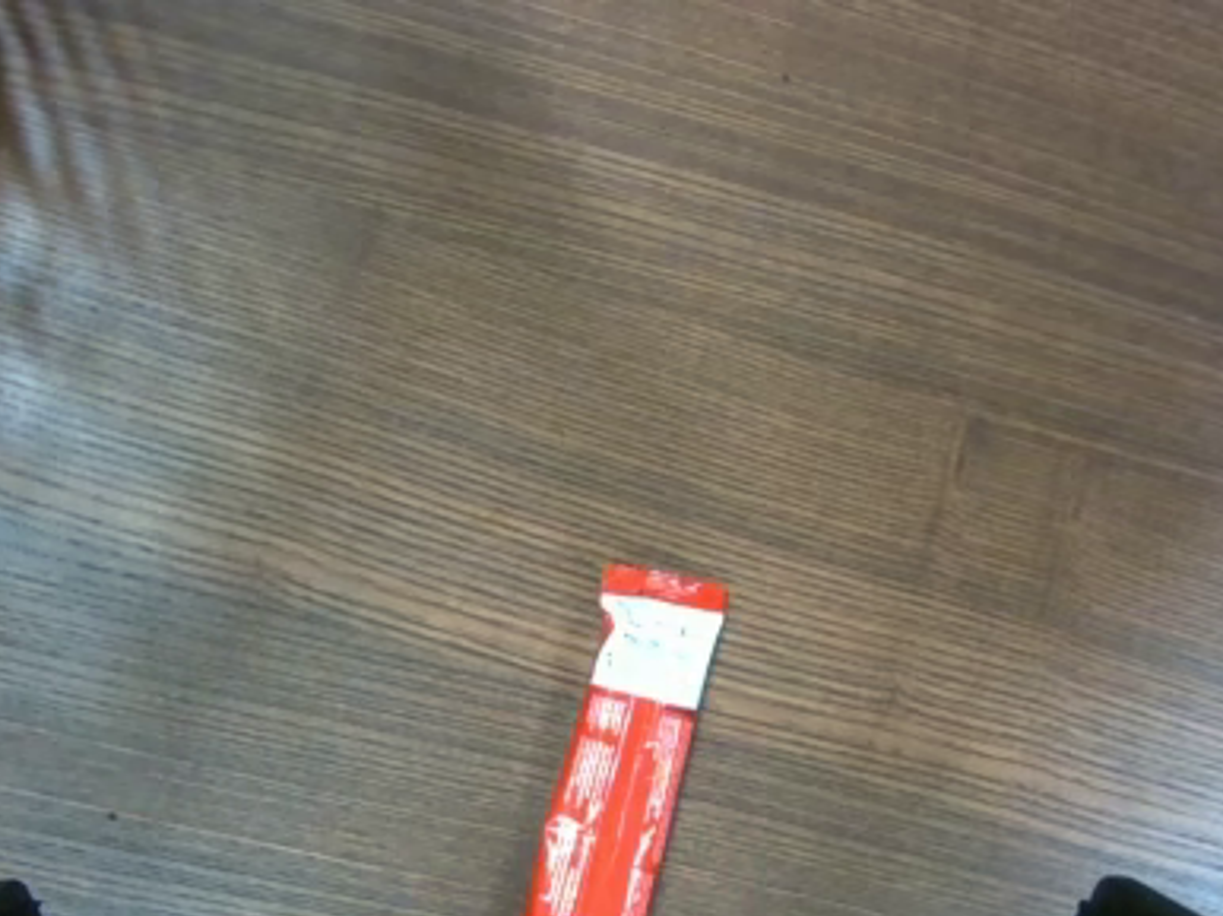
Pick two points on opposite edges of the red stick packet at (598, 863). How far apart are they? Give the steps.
Physical size ≈ 2.8 cm
Edge pixels: (543, 850), (654, 878)
Size in the image = √((654 − 543)² + (878 − 850)²) = 114 px
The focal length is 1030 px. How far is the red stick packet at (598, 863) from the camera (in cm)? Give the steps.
Depth = focal length × physical size / size in the image = 1030 × 2.8 / 114 = 25.3 cm
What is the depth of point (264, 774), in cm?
24.7
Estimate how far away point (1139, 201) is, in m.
0.291
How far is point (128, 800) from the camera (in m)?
0.242
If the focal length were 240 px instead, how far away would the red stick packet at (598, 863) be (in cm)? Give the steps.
Depth = focal length × physical size / size in the image = 240 × 2.8 / 114 = 5.9 cm
